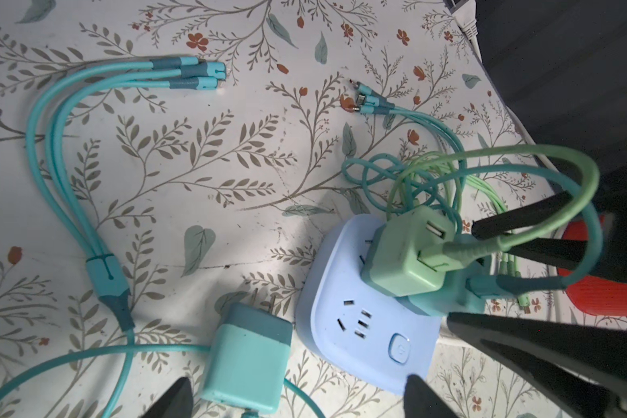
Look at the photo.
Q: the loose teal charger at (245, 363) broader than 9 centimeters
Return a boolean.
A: False
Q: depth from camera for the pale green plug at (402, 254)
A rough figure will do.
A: Estimated at 6 inches.
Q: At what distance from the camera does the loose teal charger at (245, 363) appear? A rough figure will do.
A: Depth: 6 inches.
